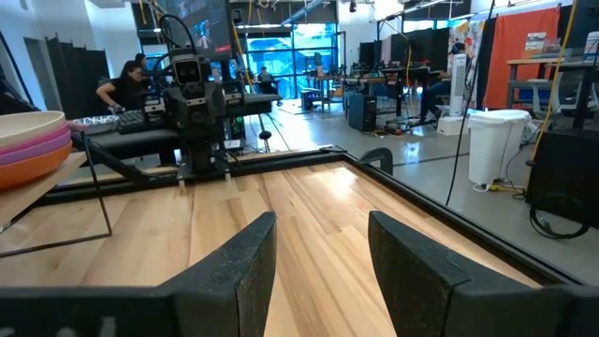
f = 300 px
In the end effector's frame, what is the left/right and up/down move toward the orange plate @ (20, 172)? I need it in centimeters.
left: 29.0 cm and down: 5.2 cm
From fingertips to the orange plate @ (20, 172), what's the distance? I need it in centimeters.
approx. 34.8 cm
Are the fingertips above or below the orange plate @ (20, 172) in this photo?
below
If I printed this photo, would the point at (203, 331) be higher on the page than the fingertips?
no
